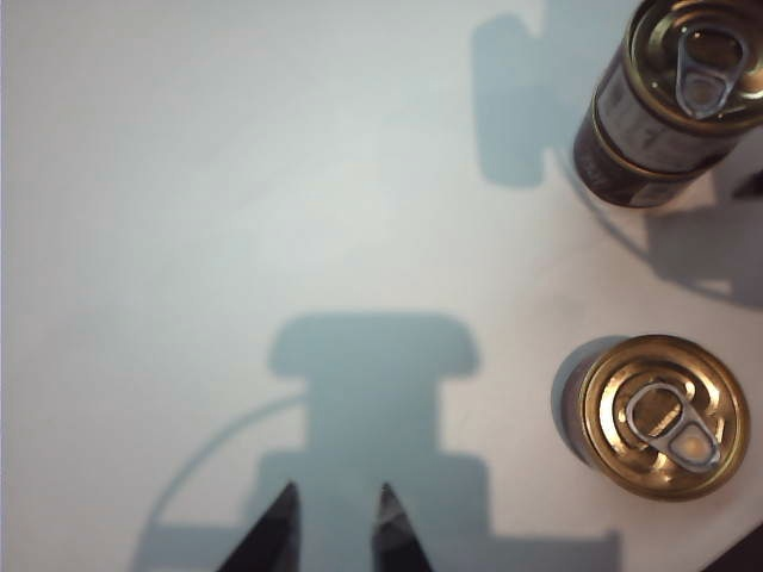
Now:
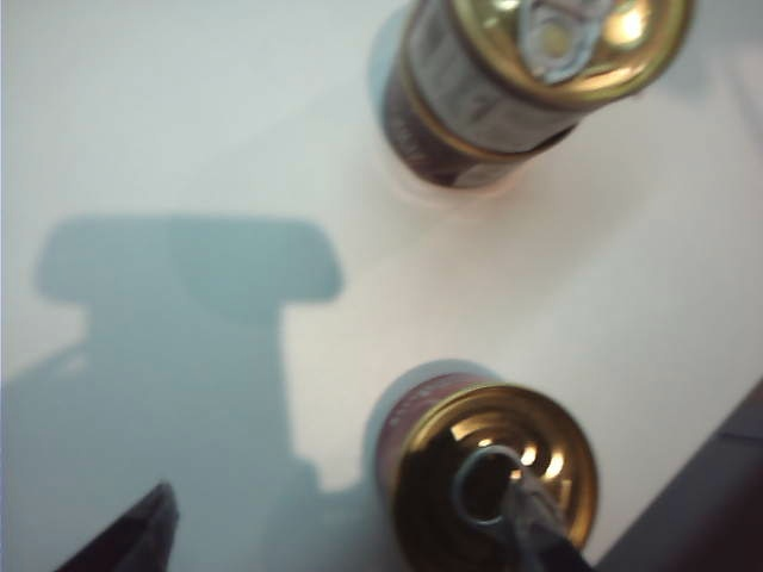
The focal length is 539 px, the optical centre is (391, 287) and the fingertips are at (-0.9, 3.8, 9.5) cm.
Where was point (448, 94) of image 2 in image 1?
[625, 132]
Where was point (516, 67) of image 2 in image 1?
[674, 110]
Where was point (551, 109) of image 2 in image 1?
[701, 136]
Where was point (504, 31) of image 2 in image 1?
[663, 90]
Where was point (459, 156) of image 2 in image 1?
[634, 176]
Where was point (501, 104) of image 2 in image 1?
[664, 134]
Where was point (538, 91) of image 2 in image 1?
[691, 124]
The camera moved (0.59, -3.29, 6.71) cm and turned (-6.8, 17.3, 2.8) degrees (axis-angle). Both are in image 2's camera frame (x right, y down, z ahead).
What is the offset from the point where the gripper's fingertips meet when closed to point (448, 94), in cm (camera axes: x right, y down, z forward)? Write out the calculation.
Same point in image 1: (625, 132)
Lens distortion: small
With the camera's turn undone = (625, 132) rotated by (6.8, -17.3, -2.8) degrees = (446, 68)
Shift in y = 68 - 94 = -26 px
Pixels from centre = 68 - 287 = -219 px
Depth = (focal length * move down - pixels from centre * move ahead) / shift = (539 * (-3.29) - (-219) * 6.71) / (-26) = (-1773.31 - (-1469.49)) / (-26) = -303.82 / (-26) = 11.7 cm
Right of the camera = (x - centre x) * depth / focal length = (448 - 391) * 11.7 / 539 = 1.2 cm
Down from the camera = (y - centre y) * depth / focal length = (94 - 287) * 11.7 / 539 = -4.2 cm
Offset = (right, down, depth) - fingertips = (1.2, -4.2, 11.7) - (-0.9, 3.8, 9.5) = (2.1, -8.0, 2.2) cm
Between the fingers? no
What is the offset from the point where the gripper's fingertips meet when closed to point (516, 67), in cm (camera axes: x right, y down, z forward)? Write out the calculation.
Same point in image 1: (674, 110)
Lens distortion: small, but there's too little parallax to triangulate reliably
Depth ≈ 10.2 cm
Right of the camera = (x - centre x) * depth / focal length = (516 - 391) * 10.2 / 539 = 2.4 cm
Down from the camera = (y - centre y) * depth / focal length = (67 - 287) * 10.2 / 539 = -4.2 cm
Offset = (right, down, depth) - fingertips = (2.4, -4.2, 10.2) - (-0.9, 3.8, 9.5) = (3.3, -8.0, 0.7) cm
Between the fingers? no
